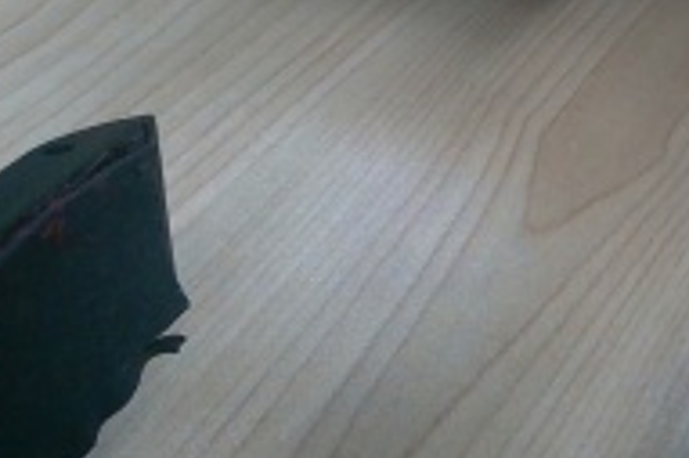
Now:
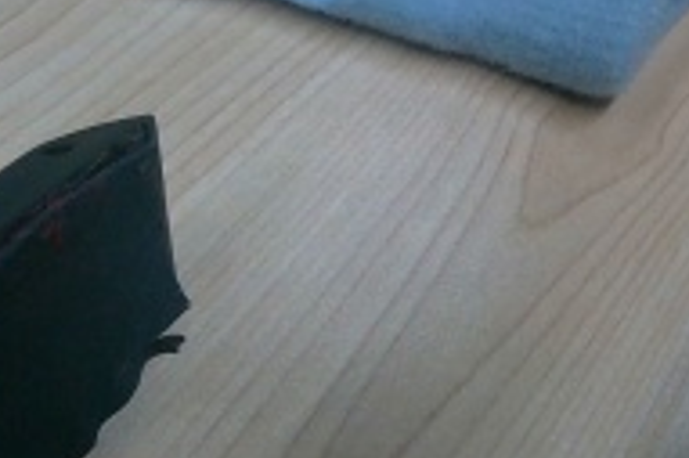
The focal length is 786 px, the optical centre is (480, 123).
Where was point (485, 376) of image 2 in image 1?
[490, 382]
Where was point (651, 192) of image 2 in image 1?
[655, 199]
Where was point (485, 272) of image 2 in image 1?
[490, 277]
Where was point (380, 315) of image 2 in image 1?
[386, 320]
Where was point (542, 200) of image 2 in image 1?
[548, 206]
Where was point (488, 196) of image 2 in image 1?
[494, 202]
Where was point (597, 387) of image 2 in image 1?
[602, 393]
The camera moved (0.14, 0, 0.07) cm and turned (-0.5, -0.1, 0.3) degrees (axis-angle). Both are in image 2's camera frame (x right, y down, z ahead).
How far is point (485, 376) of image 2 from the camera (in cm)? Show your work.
In image 1: (490, 382)
Lens distortion: small
With the camera's turn undone = (490, 382) rotated by (0.5, 0.1, -0.3) degrees = (493, 374)
Parallax in x = 493 − 485 = 8 px, too small to triangulate
Estimated depth ≈ 12.3 cm
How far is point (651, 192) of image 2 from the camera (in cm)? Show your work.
In image 1: (655, 199)
Lens distortion: small
With the camera's turn undone = (655, 199) rotated by (0.5, 0.1, -0.3) degrees = (657, 191)
Parallax in x = 657 − 651 = 6 px, too small to triangulate
Estimated depth ≈ 15.0 cm
